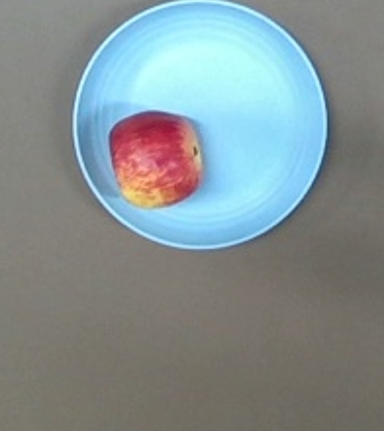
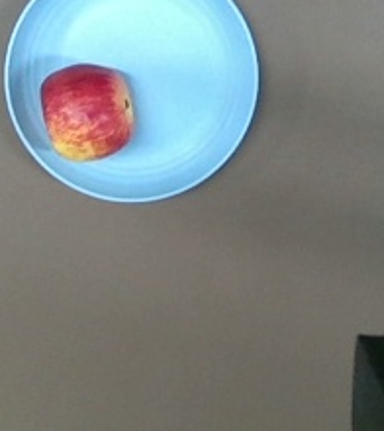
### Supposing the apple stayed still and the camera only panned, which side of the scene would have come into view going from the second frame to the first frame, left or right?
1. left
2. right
1.

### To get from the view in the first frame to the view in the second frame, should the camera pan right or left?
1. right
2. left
1.

